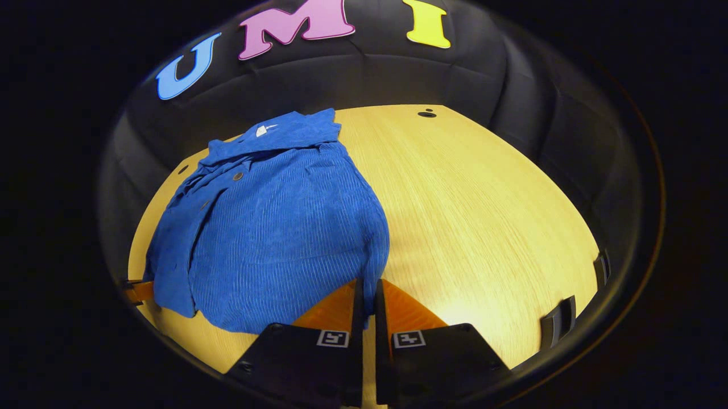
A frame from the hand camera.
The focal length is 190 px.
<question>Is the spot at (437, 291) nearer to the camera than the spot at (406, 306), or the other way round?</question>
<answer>spot at (406, 306)</answer>
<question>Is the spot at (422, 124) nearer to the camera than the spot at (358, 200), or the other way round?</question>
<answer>spot at (358, 200)</answer>
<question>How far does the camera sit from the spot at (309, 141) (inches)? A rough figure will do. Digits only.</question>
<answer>13</answer>
